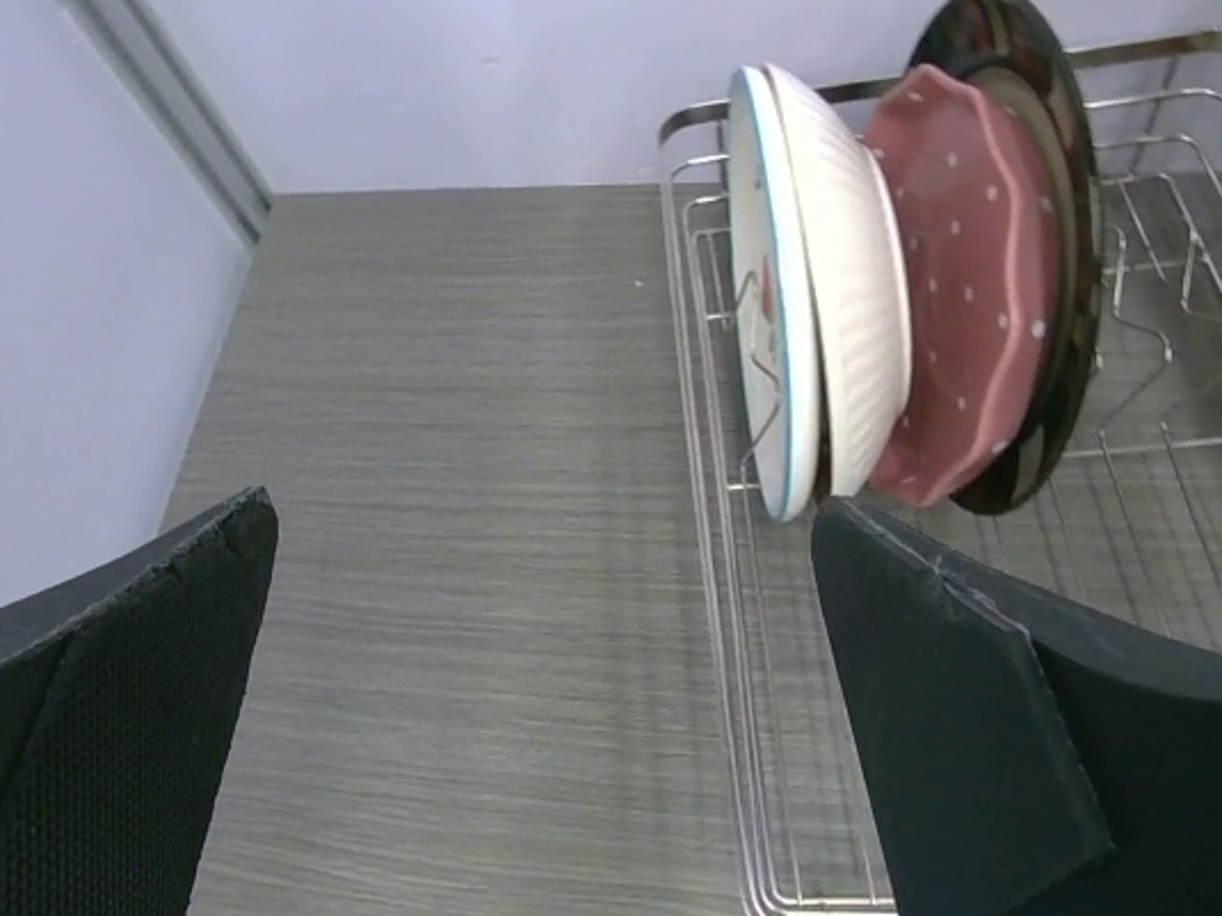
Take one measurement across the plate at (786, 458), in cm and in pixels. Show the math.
Actual span ≈ 17.8 cm
Opposite edges: (748, 67), (796, 514)
Span in pixels = √((796 − 748)² + (514 − 67)²) = 450 px
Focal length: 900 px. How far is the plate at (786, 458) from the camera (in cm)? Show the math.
Depth = focal length × actual span ÷ span in pixels = 900 × 17.8 ÷ 450 = 35.6 cm
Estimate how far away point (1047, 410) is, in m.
0.329
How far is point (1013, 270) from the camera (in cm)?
31.6
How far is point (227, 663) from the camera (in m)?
0.128
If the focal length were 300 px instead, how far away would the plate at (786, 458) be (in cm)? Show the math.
Depth = focal length × actual span ÷ span in pixels = 300 × 17.8 ÷ 450 = 11.9 cm
